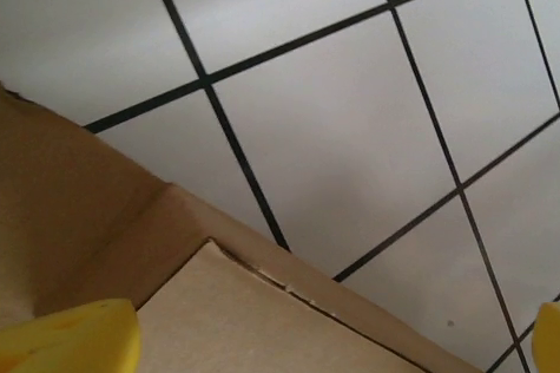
Q1. Would you say the box near (258, 345) is less than 50 millimetres from the gripper's fingertips?
A1. nope

